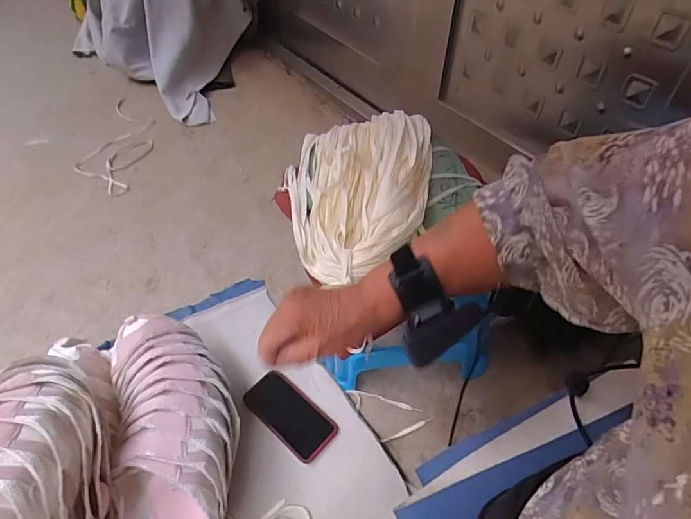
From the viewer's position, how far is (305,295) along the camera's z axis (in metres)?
0.386

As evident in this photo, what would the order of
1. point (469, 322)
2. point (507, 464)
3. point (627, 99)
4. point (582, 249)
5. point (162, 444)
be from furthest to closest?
point (627, 99)
point (162, 444)
point (507, 464)
point (469, 322)
point (582, 249)

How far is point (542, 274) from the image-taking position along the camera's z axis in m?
0.343

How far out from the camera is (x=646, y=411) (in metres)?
0.198

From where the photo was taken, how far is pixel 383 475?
2.305ft

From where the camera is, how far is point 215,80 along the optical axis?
1684mm

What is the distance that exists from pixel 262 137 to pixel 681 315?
1320 millimetres

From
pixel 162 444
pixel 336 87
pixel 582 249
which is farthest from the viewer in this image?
pixel 336 87

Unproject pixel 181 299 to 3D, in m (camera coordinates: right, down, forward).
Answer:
(-0.359, 0.086, 0.969)

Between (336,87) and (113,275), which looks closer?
(113,275)

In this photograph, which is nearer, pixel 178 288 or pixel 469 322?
pixel 469 322

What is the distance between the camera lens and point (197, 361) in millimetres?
705

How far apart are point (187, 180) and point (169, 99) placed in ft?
1.399

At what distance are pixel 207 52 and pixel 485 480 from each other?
1.698 meters

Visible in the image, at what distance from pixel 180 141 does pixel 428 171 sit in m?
1.008

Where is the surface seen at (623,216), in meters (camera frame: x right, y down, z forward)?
(0.160, -0.025, 0.254)

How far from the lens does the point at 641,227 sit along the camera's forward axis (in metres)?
0.239

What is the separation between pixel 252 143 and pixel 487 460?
1.163 meters

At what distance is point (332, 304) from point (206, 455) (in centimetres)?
35.9

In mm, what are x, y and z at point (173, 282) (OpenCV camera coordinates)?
(-391, 52, 1005)

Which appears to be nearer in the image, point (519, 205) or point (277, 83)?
point (519, 205)

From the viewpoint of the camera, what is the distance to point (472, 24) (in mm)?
1004

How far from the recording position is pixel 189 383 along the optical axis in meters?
0.659
